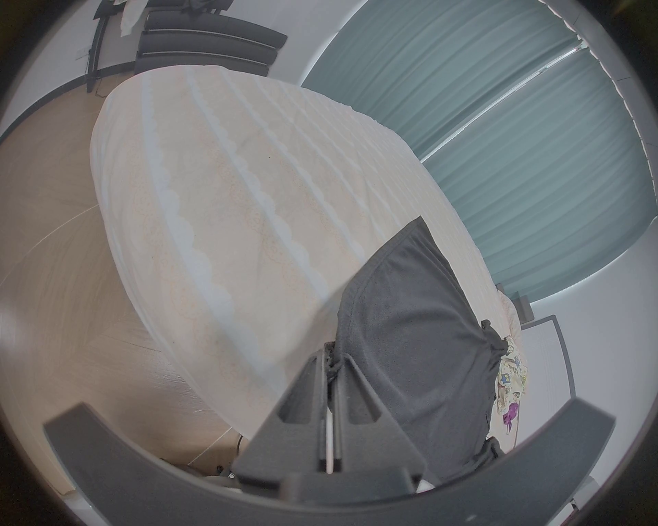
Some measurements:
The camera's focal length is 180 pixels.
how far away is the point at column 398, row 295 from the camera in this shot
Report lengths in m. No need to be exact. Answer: Close to 0.21 metres.
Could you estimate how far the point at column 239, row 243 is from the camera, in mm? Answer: I'd estimate 129 millimetres.
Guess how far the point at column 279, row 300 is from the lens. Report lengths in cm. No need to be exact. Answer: Somewhere near 13 centimetres.
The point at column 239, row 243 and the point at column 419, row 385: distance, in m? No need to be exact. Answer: approx 0.24 metres
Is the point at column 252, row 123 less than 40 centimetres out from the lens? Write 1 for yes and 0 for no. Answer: 1
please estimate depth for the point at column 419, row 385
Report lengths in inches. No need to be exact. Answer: Estimated at 7 inches.
